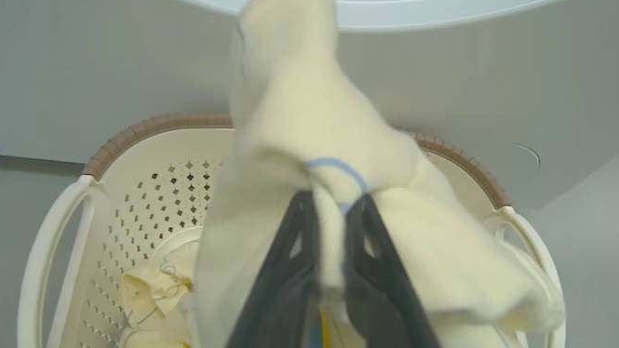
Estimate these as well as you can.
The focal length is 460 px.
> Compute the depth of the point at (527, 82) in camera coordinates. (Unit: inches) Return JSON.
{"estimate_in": 11.5}
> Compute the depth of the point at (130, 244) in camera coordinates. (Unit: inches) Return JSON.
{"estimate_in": 13.9}
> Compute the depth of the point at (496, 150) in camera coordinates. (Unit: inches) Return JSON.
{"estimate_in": 14.5}
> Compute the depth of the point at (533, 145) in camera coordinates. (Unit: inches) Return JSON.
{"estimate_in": 14.2}
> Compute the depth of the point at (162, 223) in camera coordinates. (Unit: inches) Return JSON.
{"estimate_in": 15.0}
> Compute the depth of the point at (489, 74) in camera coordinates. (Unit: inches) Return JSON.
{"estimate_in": 11.4}
